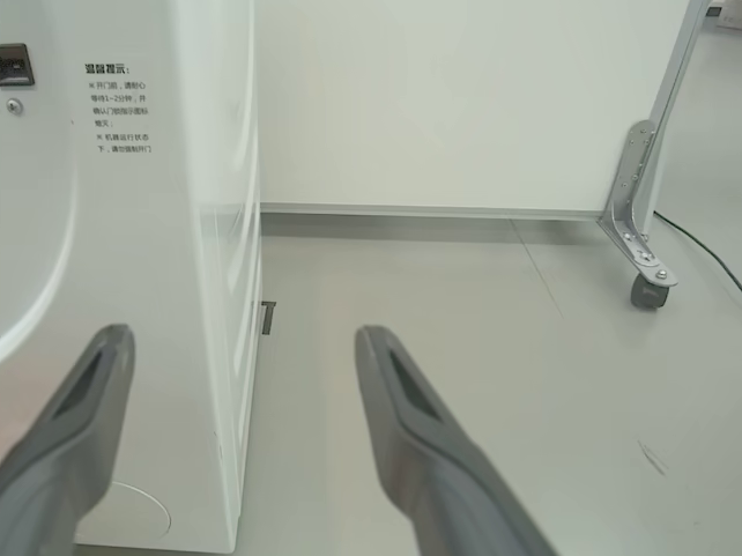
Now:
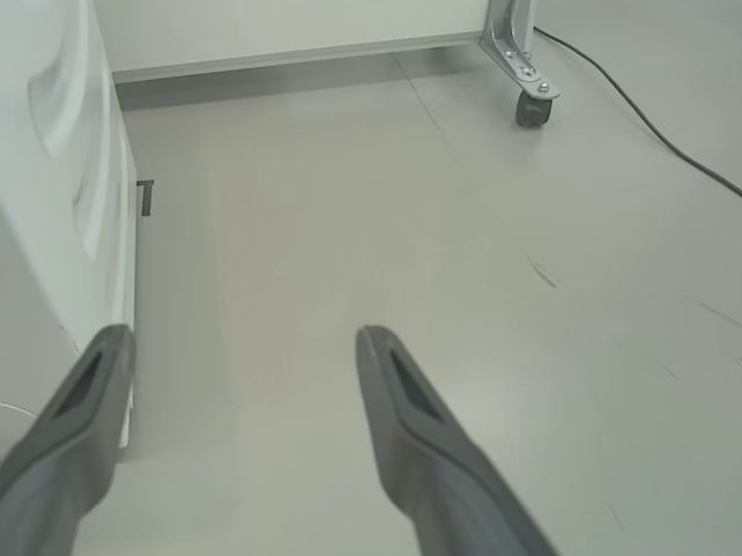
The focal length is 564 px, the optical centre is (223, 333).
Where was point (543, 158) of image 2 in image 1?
[656, 341]
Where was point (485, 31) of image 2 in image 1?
[605, 212]
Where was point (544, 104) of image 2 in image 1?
[661, 290]
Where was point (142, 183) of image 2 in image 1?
[266, 303]
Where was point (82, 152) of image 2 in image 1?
[242, 282]
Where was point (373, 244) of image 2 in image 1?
[483, 398]
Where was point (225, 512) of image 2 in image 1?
out of view
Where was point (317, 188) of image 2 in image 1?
[430, 335]
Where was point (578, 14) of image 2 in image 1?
[699, 204]
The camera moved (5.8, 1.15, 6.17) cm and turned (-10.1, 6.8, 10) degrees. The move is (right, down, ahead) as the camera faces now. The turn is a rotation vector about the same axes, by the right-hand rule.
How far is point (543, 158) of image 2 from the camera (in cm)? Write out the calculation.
Same point in image 1: (656, 341)
Lens distortion: too large to triangulate
Depth ≈ 74.4 cm
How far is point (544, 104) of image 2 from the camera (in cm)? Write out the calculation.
Same point in image 1: (661, 290)
Lens distortion: too large to triangulate
Depth ≈ 75.8 cm
